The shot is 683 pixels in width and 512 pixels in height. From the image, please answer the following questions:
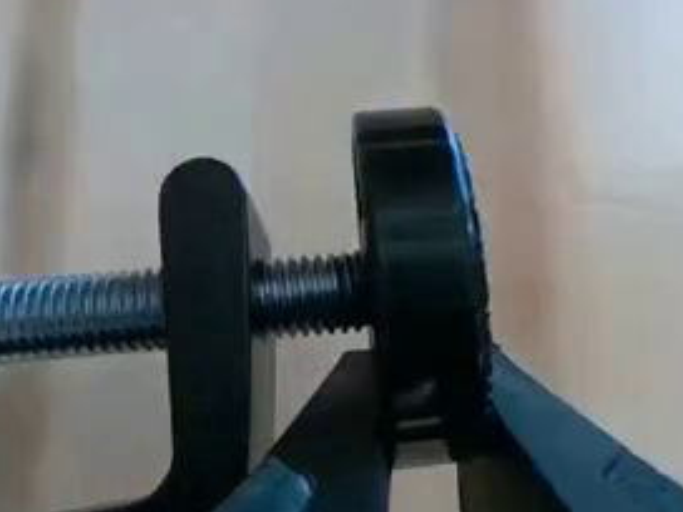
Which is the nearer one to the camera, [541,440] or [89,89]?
[541,440]

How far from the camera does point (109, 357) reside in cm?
14.4

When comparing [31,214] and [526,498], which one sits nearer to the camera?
[526,498]

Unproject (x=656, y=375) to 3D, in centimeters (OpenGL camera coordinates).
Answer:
(7.5, -2.8, -19.3)

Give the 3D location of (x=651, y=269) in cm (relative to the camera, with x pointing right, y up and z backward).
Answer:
(7.6, -0.3, -19.9)

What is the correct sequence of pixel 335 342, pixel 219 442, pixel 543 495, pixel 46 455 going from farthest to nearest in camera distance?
1. pixel 335 342
2. pixel 46 455
3. pixel 219 442
4. pixel 543 495

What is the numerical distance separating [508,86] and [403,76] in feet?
0.092

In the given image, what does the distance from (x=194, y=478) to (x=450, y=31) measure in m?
0.133

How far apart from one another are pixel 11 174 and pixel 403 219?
0.088 meters

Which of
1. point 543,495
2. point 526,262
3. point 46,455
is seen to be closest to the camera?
point 543,495

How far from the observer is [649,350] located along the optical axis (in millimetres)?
194

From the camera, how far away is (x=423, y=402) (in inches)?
3.38

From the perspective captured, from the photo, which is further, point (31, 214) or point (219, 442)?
point (31, 214)

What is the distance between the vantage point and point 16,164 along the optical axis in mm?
144

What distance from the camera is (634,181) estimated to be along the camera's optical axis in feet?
0.662

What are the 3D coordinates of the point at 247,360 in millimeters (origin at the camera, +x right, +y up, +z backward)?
(-10, -11, -89)

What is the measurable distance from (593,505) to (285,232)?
106mm

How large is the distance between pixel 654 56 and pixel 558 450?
16.8 cm

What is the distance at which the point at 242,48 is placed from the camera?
0.544 ft

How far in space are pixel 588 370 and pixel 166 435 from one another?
0.097m

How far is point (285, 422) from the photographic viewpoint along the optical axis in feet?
0.506

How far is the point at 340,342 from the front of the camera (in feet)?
0.535

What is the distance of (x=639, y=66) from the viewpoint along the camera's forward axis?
0.210 metres
